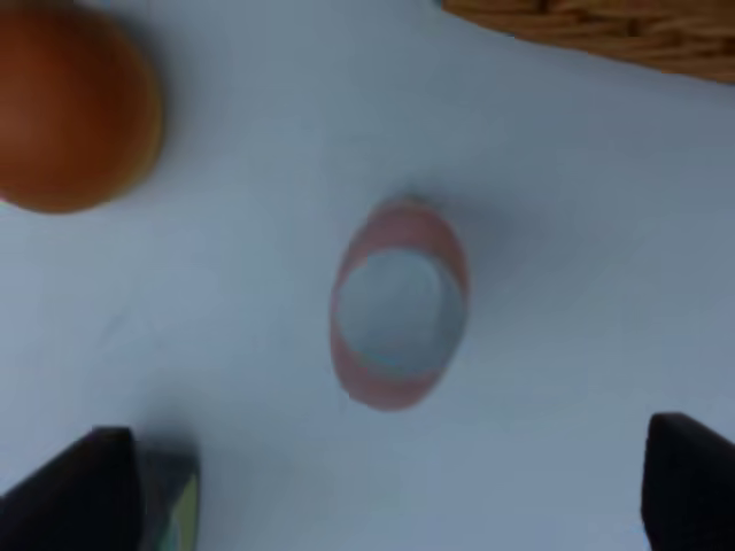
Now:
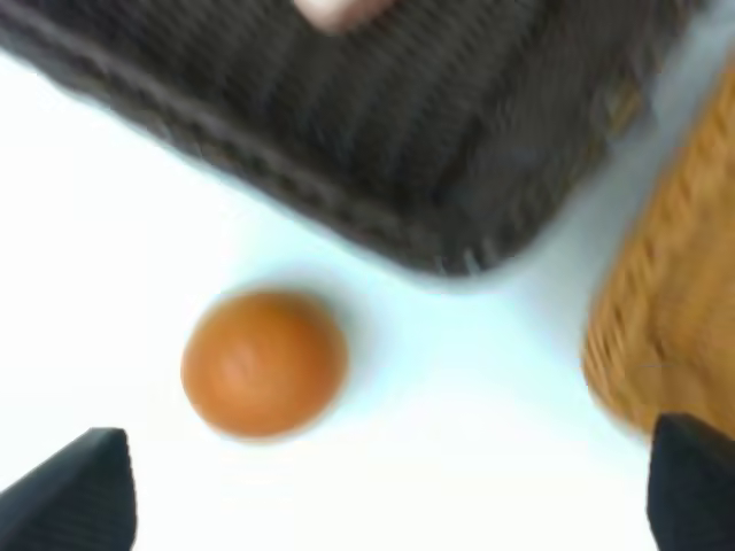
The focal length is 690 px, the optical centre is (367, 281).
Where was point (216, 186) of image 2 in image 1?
out of view
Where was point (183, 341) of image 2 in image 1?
out of view
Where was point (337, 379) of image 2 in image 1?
[137, 135]
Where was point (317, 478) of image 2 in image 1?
[187, 283]
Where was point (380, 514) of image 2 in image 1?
[271, 306]
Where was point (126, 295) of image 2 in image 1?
out of view
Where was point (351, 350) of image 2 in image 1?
[183, 123]
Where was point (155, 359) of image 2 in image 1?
out of view
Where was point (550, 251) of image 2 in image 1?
out of view
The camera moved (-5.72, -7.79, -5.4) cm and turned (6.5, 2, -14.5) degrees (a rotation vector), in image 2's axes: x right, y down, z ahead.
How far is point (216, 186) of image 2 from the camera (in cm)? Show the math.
Match in image 1: out of view, so can't triangulate
Depth ≈ 32.1 cm
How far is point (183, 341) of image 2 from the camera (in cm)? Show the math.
Match in image 1: out of view, so can't triangulate
Depth ≈ 31.8 cm
